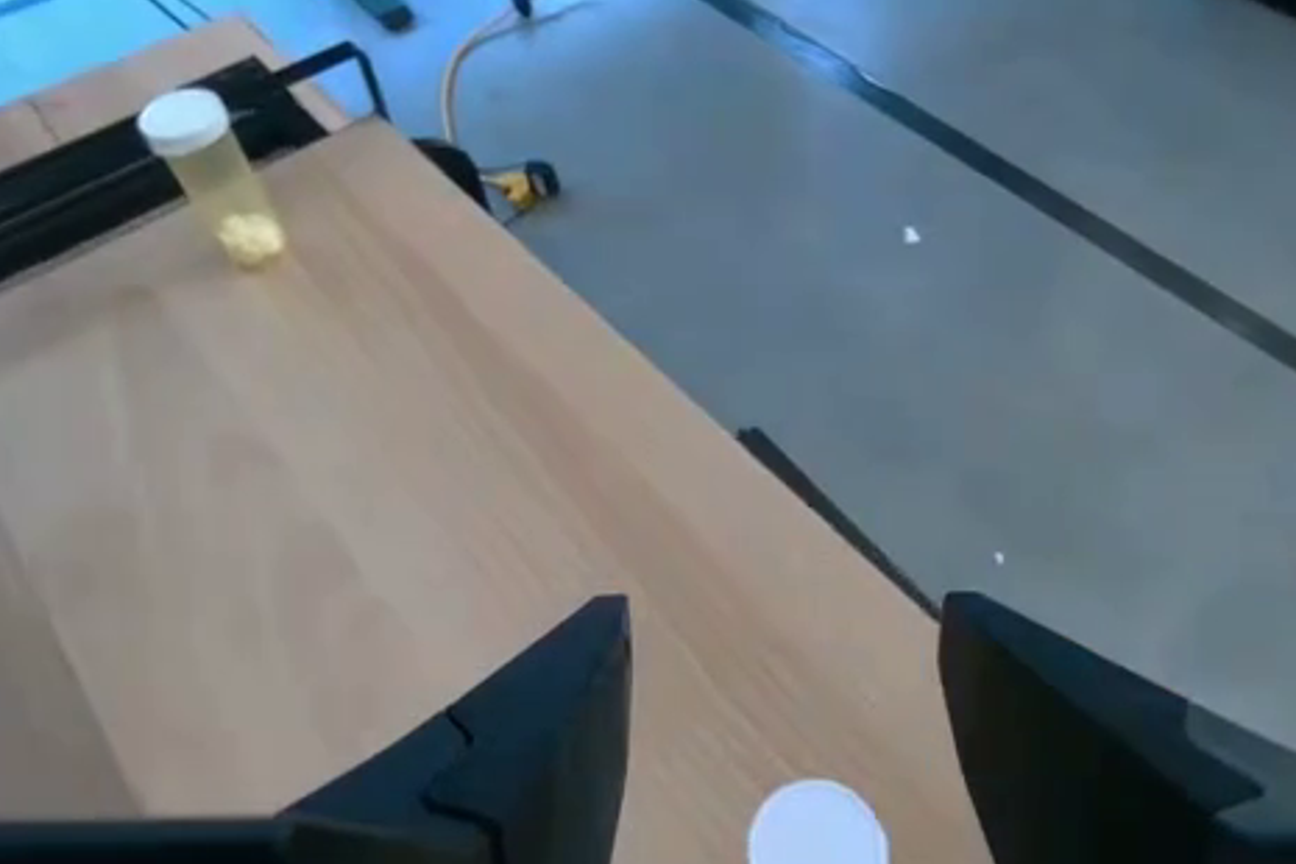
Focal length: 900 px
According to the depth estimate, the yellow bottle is thirty centimetres from the camera.
